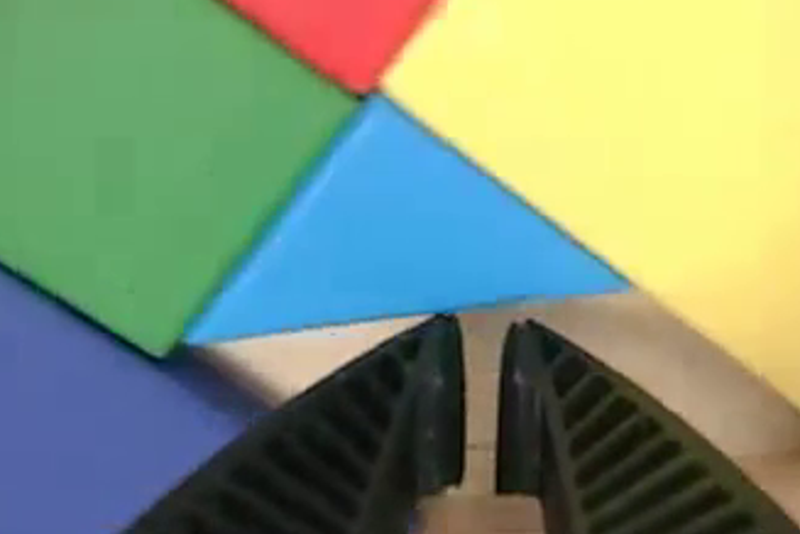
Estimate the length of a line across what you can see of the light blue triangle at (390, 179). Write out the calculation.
Physical size ≈ 2.5 cm
Endpoints: (380, 98), (407, 314)
Size in pixels = sqrt((407 - 380)^2 + (314 - 98)^2) = 218 px
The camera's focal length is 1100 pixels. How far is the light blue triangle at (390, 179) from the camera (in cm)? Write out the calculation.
Depth = focal length * physical size / size in pixels = 1100 * 2.5 / 218 = 12.6 cm
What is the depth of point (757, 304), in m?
0.128
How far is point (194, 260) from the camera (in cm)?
11.7
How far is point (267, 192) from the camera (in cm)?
11.6
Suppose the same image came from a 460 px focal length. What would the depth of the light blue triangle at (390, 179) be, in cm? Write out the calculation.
Depth = focal length * physical size / size in pixels = 460 * 2.5 / 218 = 5.3 cm
